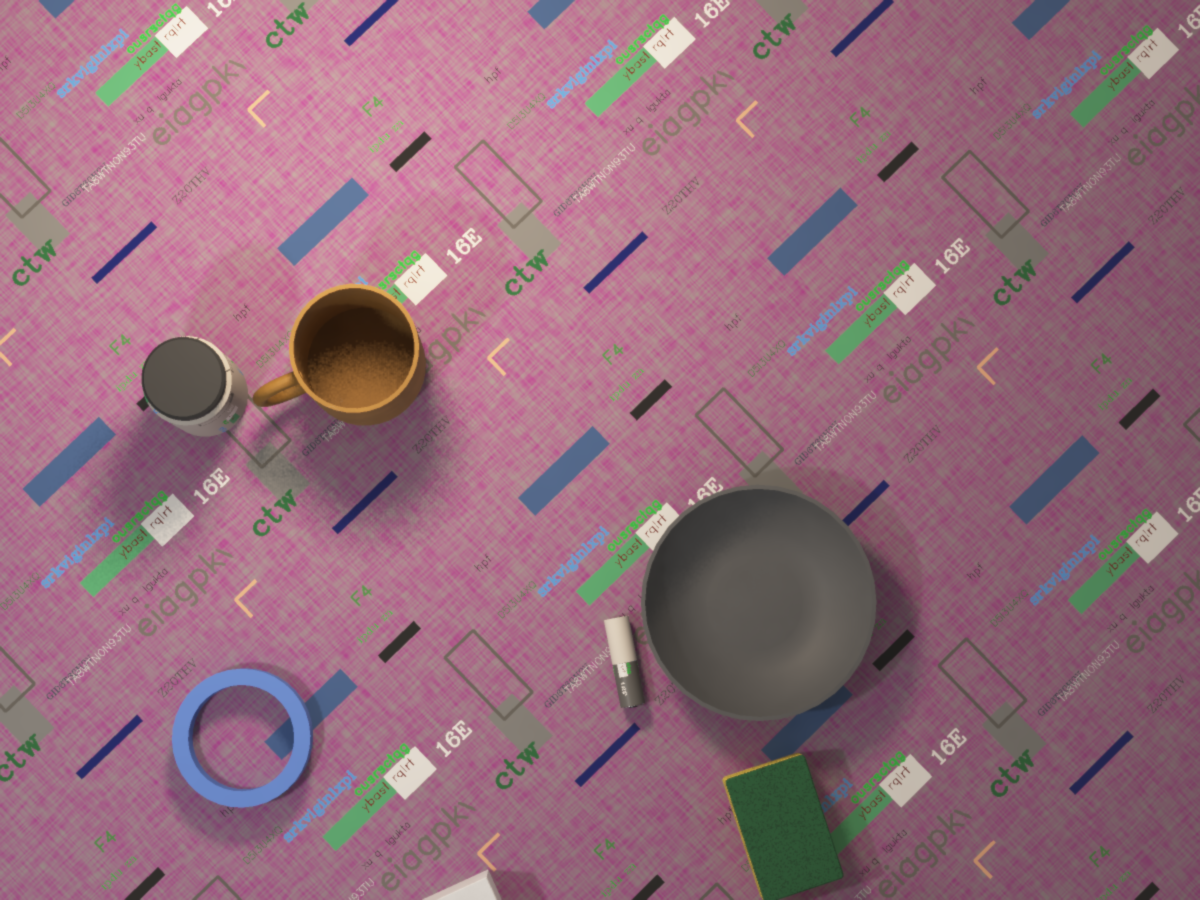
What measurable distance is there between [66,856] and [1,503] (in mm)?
261

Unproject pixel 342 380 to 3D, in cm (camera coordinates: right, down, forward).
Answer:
(-18.9, -5.1, 190.0)

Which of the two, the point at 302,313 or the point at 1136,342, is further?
the point at 1136,342

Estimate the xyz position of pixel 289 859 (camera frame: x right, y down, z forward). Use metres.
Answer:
(-0.225, 0.297, 1.879)

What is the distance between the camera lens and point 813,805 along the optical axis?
73.06 inches

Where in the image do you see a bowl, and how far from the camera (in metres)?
(758, 602), 1.896 metres

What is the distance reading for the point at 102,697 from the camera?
1.884 metres

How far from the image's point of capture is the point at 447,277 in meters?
1.911

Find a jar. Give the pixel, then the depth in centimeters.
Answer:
[194,386], 177.2 centimeters

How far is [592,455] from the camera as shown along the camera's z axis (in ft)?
6.249

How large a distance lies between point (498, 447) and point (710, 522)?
16.5 centimetres

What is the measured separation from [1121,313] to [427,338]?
1.687 ft

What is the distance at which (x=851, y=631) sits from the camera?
1.877 meters

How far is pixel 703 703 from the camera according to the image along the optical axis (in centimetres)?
185.5

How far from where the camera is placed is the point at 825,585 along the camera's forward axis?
1.894 meters

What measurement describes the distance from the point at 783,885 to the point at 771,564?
0.232 meters

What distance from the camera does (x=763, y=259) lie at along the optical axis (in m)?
1.918
